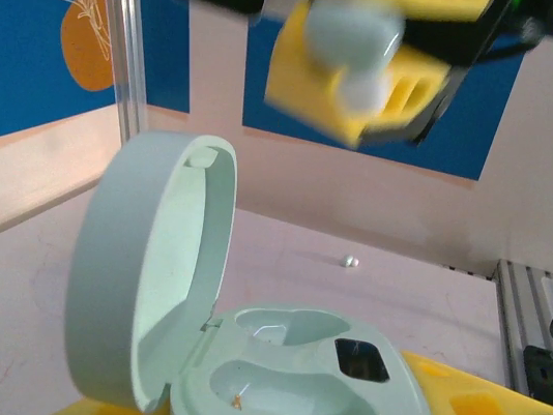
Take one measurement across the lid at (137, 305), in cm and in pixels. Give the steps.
Real size ≈ 4.6 cm
Edges: (113, 403), (180, 134)
Size in the image = √((180 − 113)² + (403 − 134)²) = 277 px
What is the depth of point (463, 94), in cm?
59.8
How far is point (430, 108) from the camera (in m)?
0.139
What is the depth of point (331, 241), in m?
0.678
